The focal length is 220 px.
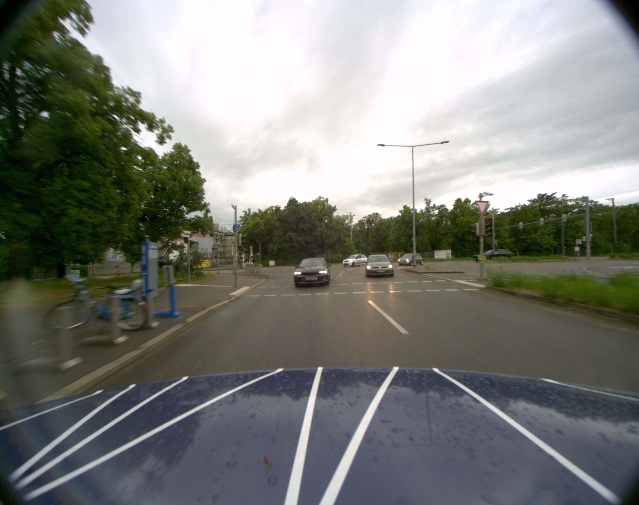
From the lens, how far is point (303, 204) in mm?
49067

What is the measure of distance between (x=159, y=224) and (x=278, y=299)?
12645 mm

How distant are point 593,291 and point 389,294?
5.29 metres

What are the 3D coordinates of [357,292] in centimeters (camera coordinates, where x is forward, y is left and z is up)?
(949, -156, -159)

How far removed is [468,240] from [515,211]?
1239cm

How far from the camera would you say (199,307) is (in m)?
7.21

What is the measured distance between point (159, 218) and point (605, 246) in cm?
7730

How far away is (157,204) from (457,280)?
1979 cm

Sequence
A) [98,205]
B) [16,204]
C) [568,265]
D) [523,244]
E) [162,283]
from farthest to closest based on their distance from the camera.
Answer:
[523,244] > [568,265] > [98,205] > [16,204] > [162,283]

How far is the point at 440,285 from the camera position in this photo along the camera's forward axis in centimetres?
1055

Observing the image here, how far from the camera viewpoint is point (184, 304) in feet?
24.9

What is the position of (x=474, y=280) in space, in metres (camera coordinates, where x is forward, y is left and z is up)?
(11.66, -7.99, -1.31)

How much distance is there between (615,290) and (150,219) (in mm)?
23590

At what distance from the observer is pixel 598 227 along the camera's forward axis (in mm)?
48084

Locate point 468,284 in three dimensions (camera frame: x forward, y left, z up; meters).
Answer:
(10.40, -6.82, -1.37)

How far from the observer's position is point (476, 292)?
27.6 ft

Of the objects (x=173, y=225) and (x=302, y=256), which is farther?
(x=302, y=256)

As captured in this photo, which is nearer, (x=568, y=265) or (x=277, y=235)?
(x=568, y=265)

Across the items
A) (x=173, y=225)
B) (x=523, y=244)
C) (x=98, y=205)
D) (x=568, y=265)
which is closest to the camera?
(x=98, y=205)

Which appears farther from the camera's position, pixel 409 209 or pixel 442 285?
pixel 409 209

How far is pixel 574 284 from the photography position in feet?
23.4

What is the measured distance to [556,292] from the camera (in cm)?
596

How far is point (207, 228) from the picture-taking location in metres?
17.8
